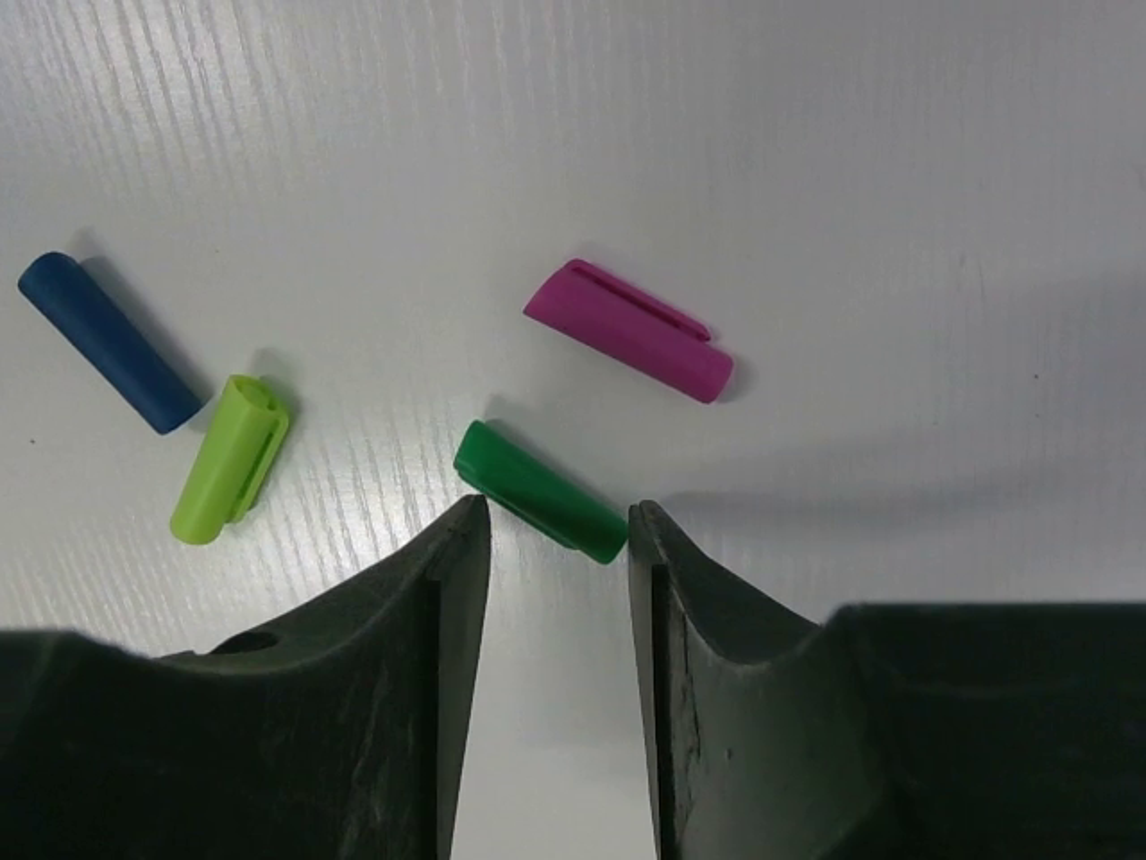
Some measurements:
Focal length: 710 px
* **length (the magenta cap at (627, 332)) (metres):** 0.04
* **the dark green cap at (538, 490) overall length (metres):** 0.04
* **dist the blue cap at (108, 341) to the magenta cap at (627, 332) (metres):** 0.11
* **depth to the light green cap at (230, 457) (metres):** 0.15
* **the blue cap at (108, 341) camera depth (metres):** 0.15
